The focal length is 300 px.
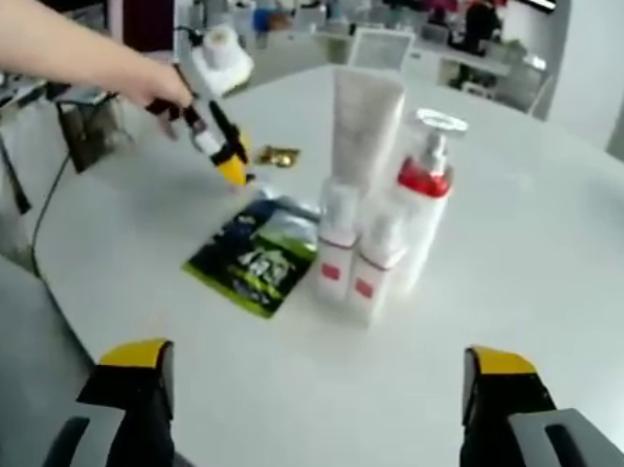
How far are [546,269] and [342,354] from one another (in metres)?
0.278

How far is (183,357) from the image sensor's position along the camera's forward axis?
0.709ft

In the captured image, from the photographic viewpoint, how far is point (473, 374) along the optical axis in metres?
0.086

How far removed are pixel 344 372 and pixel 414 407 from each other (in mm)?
63

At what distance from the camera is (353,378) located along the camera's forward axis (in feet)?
0.687

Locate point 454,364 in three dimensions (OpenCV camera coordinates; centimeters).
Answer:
(11.9, 11.2, 21.3)

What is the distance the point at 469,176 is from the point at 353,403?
0.395 metres

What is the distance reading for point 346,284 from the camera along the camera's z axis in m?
0.225

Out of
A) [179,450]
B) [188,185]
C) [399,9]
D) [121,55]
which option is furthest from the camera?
[399,9]

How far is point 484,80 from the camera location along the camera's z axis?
187.8 centimetres

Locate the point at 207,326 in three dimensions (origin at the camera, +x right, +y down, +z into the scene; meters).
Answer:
(-0.090, 0.083, 0.240)

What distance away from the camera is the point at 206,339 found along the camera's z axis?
230 mm

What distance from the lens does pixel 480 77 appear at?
191.0 centimetres

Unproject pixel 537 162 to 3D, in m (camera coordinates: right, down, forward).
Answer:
(0.497, -0.145, 0.499)

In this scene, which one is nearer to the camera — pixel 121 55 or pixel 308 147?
pixel 121 55

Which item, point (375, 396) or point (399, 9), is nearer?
point (375, 396)

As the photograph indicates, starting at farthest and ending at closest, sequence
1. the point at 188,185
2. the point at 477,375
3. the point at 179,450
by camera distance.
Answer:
the point at 188,185
the point at 179,450
the point at 477,375

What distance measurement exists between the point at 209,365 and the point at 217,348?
0.017 metres

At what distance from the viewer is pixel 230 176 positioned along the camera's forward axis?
1.217 ft

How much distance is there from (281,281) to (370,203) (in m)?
0.128

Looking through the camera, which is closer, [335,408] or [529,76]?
[335,408]

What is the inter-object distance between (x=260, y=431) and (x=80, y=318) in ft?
0.699

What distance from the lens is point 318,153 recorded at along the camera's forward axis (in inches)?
18.52
